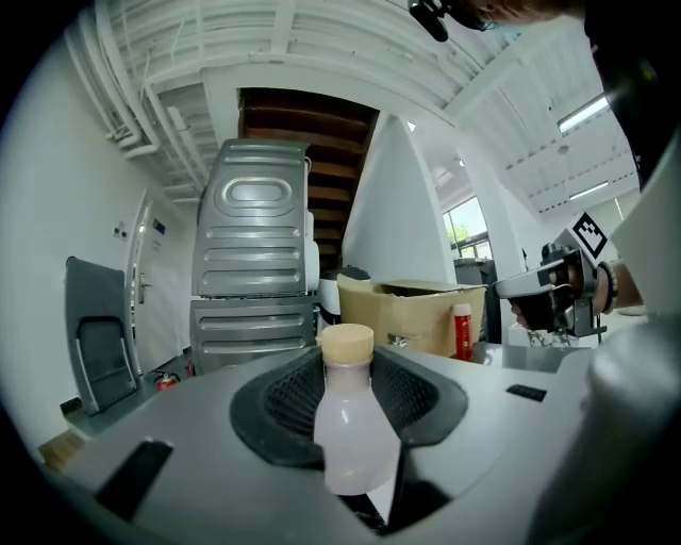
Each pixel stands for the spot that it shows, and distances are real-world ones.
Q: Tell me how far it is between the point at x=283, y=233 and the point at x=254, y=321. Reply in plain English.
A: They're about 0.38 m apart.
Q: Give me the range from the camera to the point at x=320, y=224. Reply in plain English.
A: It's 1.99 m away.
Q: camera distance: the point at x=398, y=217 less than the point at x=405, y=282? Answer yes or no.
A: no
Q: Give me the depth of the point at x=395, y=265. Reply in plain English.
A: About 1.37 m from the camera.
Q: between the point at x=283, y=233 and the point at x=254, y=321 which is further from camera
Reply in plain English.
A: Probably the point at x=283, y=233.
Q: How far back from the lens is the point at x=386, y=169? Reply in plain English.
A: Depth: 1.39 m.
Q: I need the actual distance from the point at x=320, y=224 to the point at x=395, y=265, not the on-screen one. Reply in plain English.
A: Around 1.11 m.
